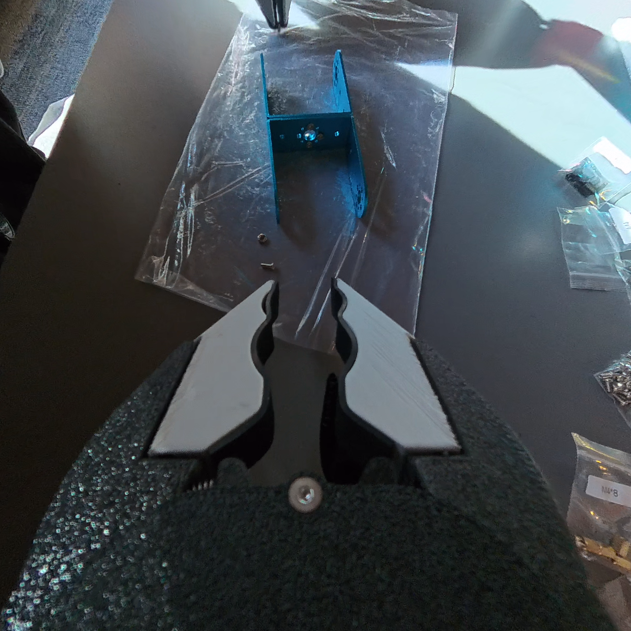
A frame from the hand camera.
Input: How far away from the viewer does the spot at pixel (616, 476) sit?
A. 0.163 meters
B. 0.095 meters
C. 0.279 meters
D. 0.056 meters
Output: A
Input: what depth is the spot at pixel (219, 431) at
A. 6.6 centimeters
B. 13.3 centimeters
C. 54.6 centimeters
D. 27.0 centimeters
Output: A
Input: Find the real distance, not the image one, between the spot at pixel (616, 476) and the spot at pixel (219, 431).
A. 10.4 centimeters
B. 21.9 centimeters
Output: B
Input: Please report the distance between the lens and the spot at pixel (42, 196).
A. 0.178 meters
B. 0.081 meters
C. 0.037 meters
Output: A
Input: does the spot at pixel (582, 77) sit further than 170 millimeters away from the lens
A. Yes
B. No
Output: A
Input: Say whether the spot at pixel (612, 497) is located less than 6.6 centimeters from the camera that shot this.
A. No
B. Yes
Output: A
